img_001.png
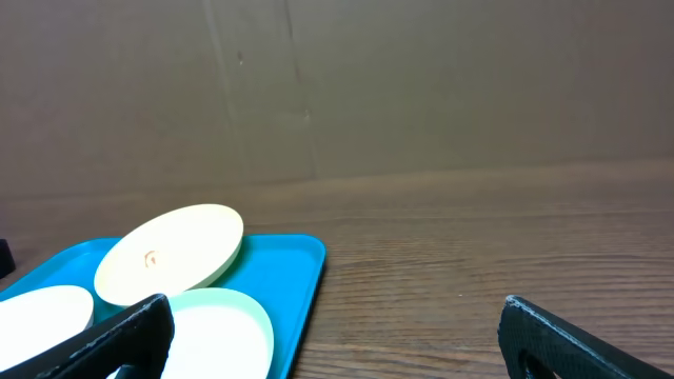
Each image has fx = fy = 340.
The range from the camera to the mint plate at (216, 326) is 338 mm.
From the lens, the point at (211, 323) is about 343 mm away.
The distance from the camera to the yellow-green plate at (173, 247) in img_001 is 473 mm.
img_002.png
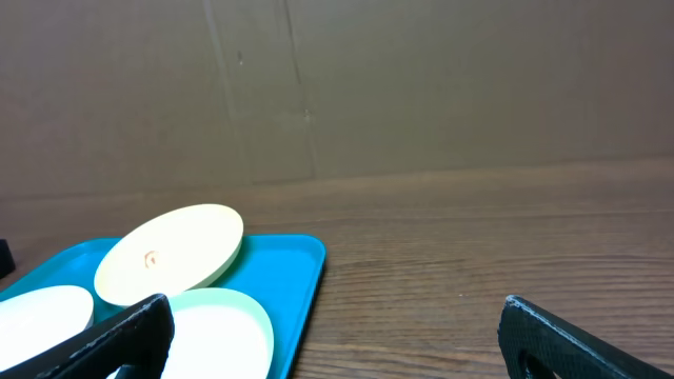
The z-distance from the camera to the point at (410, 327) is 312 mm.
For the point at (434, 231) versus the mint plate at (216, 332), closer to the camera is the mint plate at (216, 332).
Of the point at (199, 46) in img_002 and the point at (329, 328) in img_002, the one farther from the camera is the point at (199, 46) in img_002.
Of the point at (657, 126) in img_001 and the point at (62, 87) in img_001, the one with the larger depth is the point at (62, 87) in img_001.
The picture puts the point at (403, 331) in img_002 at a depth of 309 mm.
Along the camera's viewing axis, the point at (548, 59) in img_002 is 502 mm out.
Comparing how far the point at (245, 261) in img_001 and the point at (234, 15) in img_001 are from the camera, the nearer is the point at (245, 261) in img_001.
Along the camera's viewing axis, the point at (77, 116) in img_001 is 694 mm out.
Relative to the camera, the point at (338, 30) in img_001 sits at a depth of 539 mm.
